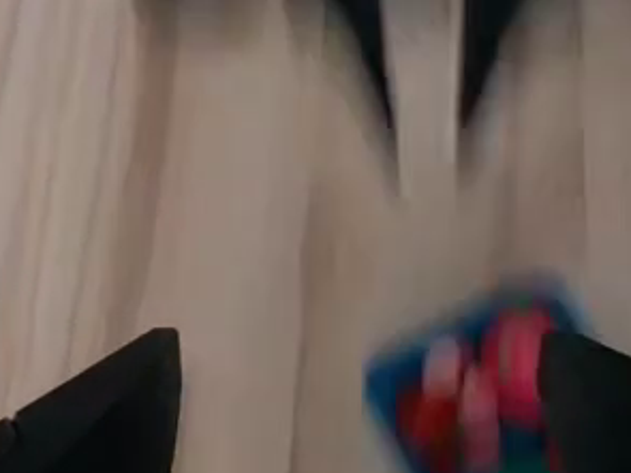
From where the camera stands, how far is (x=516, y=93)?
1.633 ft

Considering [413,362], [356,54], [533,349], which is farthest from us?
[413,362]

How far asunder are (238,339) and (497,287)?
6.97 inches

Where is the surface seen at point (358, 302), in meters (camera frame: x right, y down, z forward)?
(0.029, 0.045, 0.470)

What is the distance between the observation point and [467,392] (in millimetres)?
403

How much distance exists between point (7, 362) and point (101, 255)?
101mm

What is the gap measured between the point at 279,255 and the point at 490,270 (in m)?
0.144

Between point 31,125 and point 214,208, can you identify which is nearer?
point 214,208

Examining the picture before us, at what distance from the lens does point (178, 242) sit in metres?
0.498

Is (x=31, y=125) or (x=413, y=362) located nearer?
(x=413, y=362)

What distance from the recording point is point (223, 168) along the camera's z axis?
510 mm

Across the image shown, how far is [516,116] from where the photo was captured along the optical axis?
493 millimetres

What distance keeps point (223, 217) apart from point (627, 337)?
0.924 feet

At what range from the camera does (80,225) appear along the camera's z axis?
20.13 inches

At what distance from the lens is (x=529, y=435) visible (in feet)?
1.329

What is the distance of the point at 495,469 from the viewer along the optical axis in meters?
0.405

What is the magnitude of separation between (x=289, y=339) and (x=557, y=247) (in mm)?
188

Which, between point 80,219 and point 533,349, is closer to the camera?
point 533,349

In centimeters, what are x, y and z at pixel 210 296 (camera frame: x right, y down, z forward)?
(-7.4, 4.2, 48.4)

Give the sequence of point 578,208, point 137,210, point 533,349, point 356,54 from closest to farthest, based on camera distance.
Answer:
point 356,54 → point 533,349 → point 578,208 → point 137,210

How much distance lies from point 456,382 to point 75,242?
0.954 feet

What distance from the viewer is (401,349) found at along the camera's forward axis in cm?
45.4

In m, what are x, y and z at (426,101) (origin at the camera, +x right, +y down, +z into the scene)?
(0.080, -0.098, 0.506)
